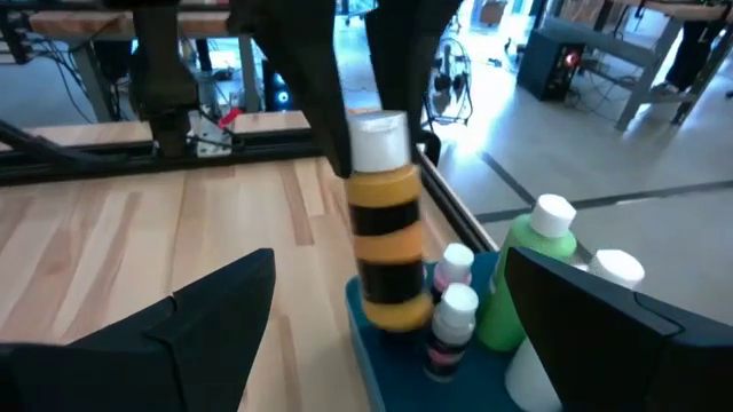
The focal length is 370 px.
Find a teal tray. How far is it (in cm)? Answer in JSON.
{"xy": [403, 390], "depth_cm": 32.4}
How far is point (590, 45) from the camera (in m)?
2.844
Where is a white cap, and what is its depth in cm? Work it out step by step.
Position in the image: (378, 127)
Edge pixels: (350, 144), (408, 138)
Apparent size = sqrt((408 - 350)**2 + (144 - 138)**2) = 58 px
Actual size ~ 2.4 cm
Distance from the camera = focal length * actual size / apparent size = 370 * 2.4 / 58 = 15.3 cm
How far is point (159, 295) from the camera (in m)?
0.388
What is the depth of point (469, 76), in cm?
249.8
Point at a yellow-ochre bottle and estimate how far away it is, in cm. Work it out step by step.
Position in the image: (383, 184)
Edge pixels: (351, 225), (419, 219)
Apparent size = sqrt((419 - 351)**2 + (225 - 219)**2) = 68 px
Actual size ~ 2.9 cm
Distance from the camera = focal length * actual size / apparent size = 370 * 2.9 / 68 = 15.8 cm
